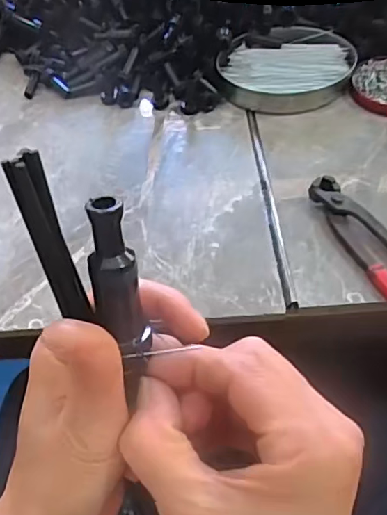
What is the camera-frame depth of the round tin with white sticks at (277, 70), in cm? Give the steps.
Edge pixels: (214, 66), (356, 66)
Physical span parallel to the image plane: about 14.4 cm
Span in the image = 356 - 214 = 142 px
Focal length: about 520 px
Distance from the camera = focal length * physical span / span in the image = 520 * 14.4 / 142 = 52.7 cm
